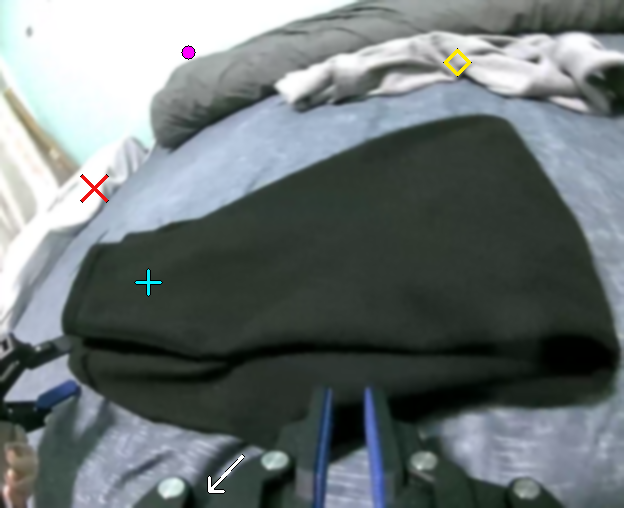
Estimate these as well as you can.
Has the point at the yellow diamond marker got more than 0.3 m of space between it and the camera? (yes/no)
yes
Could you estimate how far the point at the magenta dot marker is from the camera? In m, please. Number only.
1.107
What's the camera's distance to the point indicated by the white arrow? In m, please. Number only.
0.061
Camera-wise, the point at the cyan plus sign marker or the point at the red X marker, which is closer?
point at the cyan plus sign marker
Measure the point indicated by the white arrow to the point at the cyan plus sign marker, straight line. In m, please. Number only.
0.233
